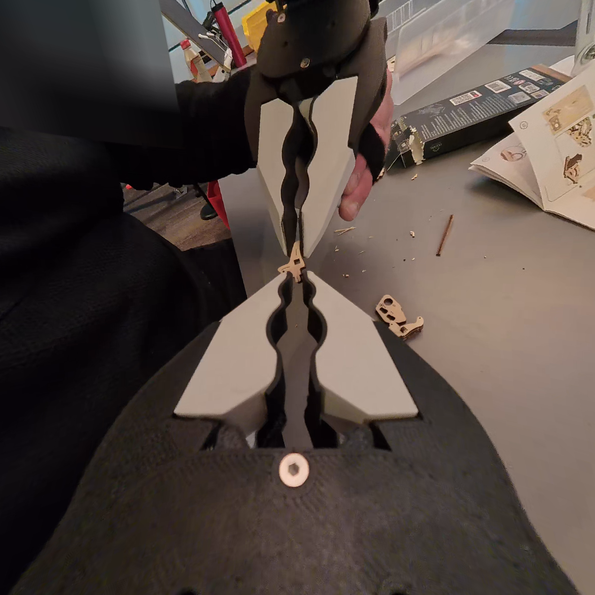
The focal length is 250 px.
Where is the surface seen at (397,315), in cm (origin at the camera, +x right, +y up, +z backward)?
(8.9, -1.6, -22.1)

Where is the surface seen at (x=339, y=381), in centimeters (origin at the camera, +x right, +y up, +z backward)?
(1.2, -2.4, -7.2)

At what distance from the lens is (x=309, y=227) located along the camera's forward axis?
147 millimetres

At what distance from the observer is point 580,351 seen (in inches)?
6.50

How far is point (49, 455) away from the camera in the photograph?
13.2 cm

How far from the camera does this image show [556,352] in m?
0.170

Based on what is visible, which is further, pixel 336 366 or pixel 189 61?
pixel 189 61

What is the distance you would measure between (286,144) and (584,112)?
0.879ft

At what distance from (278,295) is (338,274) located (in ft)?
0.586

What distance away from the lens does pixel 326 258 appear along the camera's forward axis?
29.9 centimetres

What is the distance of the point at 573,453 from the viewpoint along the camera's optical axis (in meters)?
0.141

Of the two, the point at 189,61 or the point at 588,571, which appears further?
the point at 189,61

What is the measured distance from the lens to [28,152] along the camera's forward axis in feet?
0.537

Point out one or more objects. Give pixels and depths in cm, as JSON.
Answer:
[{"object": "booklet", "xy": [547, 170], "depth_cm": 22.1}, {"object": "grey table", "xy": [450, 322], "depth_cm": 20.6}]

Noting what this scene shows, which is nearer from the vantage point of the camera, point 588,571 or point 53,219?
point 588,571

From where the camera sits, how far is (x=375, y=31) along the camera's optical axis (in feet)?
0.452

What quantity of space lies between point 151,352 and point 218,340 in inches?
5.57

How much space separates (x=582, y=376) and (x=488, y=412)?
0.202 feet
